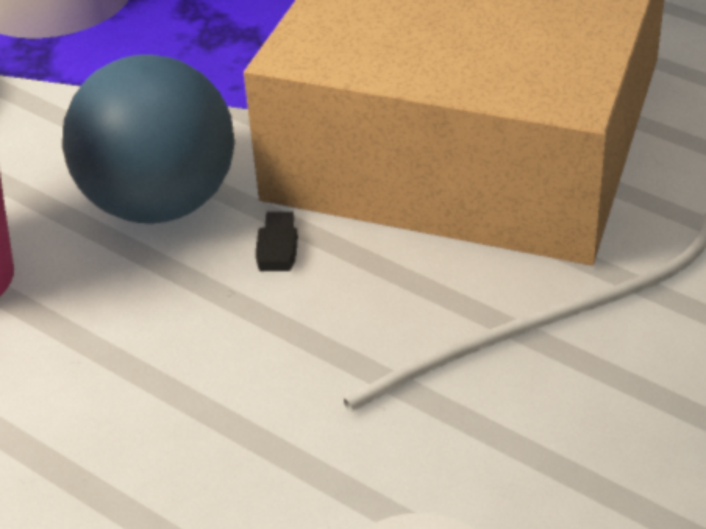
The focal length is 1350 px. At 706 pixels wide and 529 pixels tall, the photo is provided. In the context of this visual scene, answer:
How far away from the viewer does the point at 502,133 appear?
0.53 m

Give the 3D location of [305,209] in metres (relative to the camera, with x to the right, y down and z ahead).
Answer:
(-0.021, -0.024, 0.599)

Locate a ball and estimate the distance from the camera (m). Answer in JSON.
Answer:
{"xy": [147, 139], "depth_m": 0.548}

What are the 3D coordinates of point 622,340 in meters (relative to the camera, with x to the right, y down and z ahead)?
(0.107, 0.031, 0.532)

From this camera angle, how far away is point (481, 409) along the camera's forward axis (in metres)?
0.51

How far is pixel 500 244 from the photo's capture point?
1.878 ft

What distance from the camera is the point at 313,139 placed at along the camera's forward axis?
56.9 centimetres

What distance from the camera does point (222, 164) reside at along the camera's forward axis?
0.57 metres

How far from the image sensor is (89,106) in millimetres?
556

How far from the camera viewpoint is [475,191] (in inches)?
21.95

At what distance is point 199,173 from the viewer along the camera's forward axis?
1.844 feet
